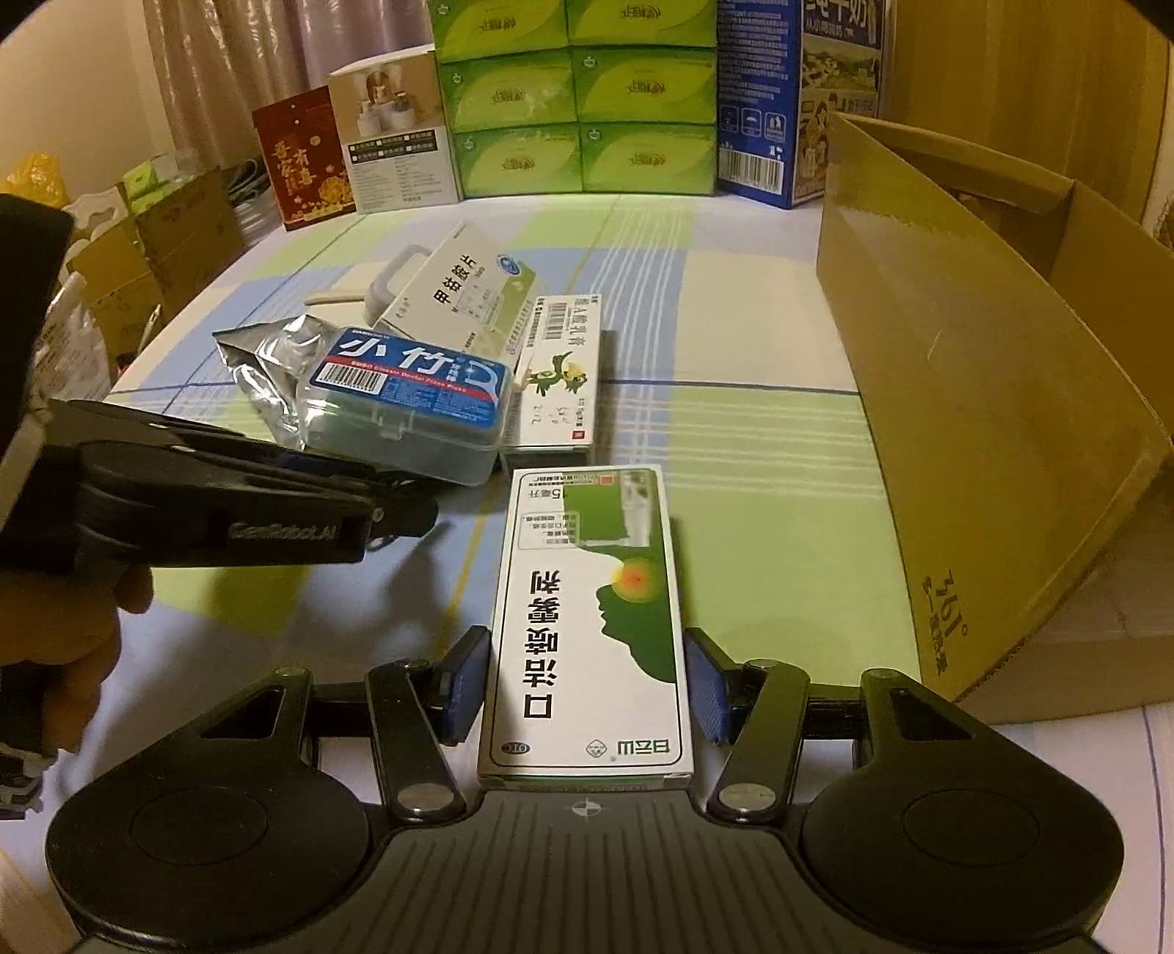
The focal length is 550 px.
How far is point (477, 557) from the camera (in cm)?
21.6
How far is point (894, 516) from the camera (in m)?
0.206
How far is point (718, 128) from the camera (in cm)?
43.9
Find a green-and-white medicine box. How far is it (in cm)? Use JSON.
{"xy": [585, 690], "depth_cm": 12.0}
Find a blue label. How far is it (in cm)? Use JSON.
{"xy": [413, 376], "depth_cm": 20.8}
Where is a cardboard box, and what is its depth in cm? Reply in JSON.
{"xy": [797, 64], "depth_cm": 33.7}
